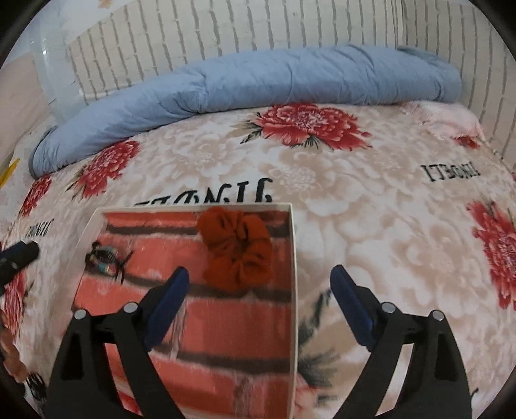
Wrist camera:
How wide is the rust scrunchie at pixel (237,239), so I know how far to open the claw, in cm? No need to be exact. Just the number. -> 6
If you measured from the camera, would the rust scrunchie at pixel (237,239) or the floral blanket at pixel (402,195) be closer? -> rust scrunchie
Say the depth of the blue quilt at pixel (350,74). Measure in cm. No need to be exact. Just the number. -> 44
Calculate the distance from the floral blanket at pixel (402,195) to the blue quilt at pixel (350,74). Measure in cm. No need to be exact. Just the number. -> 43
